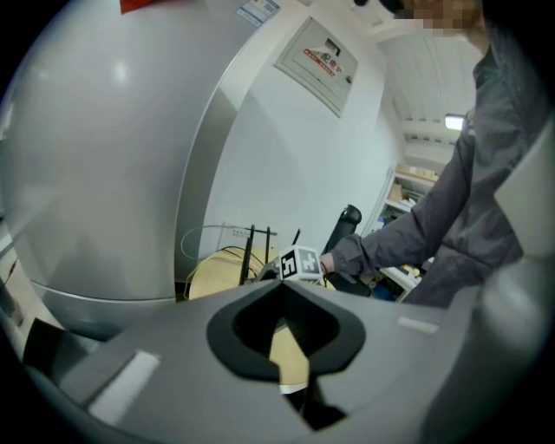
| depth offset pixel (393, 163) relative to pixel (301, 164) | 72 cm |
| depth reading for pixel (282, 175) | 64 cm |
| pixel (257, 148) vs the round table at (211, 278) nearer | the round table at (211, 278) |
| pixel (384, 185) depth value | 142 cm |
| lens-to-pixel (368, 193) distance | 129 cm |
| 3D dist the round table at (211, 278) to pixel (272, 192) | 47 cm |
